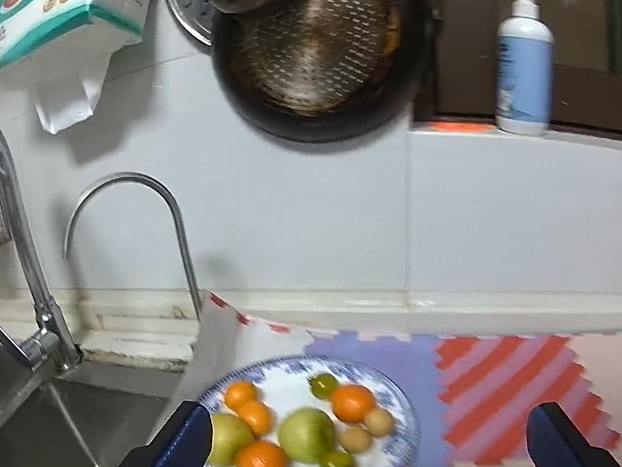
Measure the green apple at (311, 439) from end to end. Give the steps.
Real size ~ 4.4 cm
Endpoints: (288, 414), (325, 454)
Apparent size = sqrt((325 - 288)**2 + (454 - 414)**2) = 54 px
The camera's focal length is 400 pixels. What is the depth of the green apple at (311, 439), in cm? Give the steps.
Depth = focal length * real size / apparent size = 400 * 4.4 / 54 = 32.6 cm
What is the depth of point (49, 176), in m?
0.43
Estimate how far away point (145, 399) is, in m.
0.42
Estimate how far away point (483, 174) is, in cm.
40.6
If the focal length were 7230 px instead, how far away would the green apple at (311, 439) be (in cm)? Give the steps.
Depth = focal length * real size / apparent size = 7230 * 4.4 / 54 = 589.1 cm
